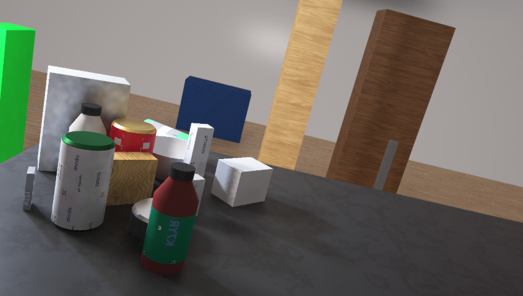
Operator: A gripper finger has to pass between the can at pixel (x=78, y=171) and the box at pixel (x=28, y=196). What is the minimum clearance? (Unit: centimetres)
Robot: 3.2
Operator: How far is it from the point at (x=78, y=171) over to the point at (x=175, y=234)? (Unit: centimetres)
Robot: 14.8
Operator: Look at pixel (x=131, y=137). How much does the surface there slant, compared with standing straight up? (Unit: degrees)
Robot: 0
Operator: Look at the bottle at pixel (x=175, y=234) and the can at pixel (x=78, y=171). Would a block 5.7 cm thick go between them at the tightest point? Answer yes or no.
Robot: Yes.
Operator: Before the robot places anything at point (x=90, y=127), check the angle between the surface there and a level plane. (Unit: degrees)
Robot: 60
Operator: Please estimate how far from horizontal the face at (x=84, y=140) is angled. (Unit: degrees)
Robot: 1
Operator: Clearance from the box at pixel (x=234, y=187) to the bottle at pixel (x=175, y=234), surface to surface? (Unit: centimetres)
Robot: 20.4
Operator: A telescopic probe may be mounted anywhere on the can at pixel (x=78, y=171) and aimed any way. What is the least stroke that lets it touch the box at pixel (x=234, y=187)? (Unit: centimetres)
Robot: 23.1
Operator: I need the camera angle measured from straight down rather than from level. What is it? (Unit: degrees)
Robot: 75
